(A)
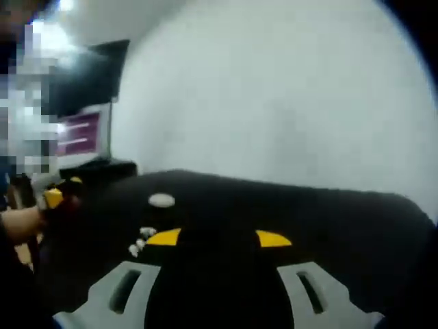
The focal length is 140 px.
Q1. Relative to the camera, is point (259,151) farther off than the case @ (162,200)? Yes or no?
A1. Yes.

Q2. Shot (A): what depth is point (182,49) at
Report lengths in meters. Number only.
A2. 0.726

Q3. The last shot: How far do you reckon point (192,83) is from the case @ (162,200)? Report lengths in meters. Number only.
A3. 0.678

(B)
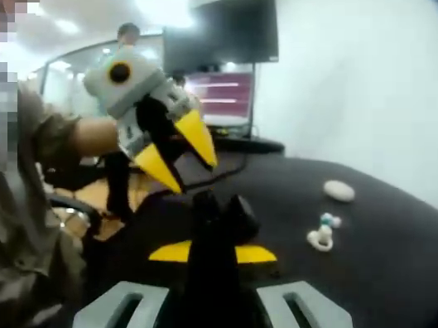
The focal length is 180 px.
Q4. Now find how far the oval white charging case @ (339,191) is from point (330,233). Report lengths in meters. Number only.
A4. 0.145

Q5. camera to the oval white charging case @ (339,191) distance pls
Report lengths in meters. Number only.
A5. 0.246

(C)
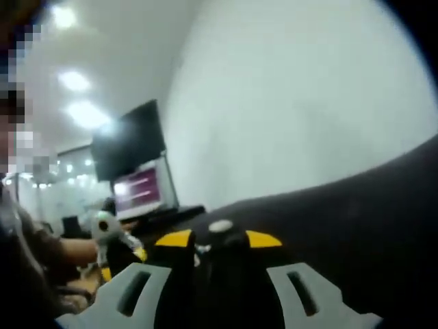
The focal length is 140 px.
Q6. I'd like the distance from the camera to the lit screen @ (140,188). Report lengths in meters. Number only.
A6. 0.778

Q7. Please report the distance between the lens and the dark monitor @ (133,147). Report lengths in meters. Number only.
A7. 0.757

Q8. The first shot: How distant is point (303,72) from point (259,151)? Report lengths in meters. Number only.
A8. 0.366

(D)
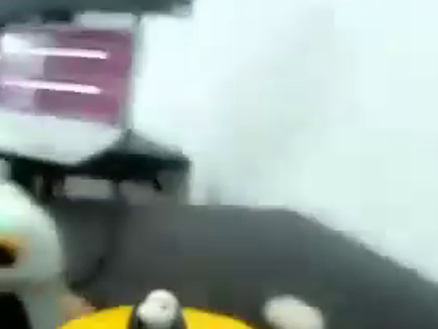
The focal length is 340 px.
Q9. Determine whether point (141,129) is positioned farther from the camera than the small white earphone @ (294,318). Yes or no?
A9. Yes.

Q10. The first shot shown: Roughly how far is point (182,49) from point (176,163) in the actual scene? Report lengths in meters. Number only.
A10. 0.787

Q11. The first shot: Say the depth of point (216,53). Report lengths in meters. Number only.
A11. 0.595

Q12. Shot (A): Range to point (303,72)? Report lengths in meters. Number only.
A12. 0.388

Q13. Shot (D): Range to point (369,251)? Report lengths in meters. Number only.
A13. 0.648

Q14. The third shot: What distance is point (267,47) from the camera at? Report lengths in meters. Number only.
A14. 0.471

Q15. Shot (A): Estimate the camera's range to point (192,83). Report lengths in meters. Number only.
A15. 0.713

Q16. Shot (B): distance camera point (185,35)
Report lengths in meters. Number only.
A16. 0.729

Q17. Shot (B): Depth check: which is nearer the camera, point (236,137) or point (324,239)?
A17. point (324,239)

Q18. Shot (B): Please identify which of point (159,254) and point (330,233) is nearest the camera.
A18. point (159,254)

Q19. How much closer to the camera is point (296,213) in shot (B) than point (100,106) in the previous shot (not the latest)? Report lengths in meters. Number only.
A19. 1.253

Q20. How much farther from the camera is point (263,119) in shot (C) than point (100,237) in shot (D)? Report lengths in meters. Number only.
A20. 0.163

